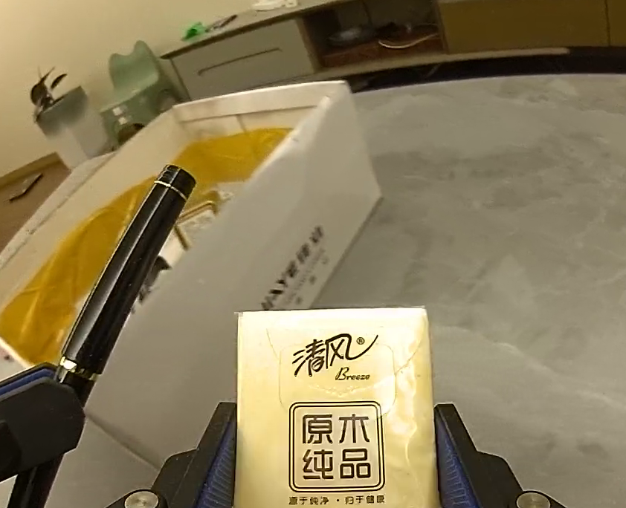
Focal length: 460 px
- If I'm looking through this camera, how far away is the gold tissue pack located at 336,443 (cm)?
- approx. 10.1 centimetres
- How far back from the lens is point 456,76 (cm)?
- approx. 163.1 centimetres
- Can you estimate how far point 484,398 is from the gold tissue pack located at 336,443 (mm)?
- approx. 174 millimetres
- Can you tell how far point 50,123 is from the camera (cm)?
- approx. 214.6 centimetres
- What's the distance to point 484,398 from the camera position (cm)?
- approx. 24.3 centimetres
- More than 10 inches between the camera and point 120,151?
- yes
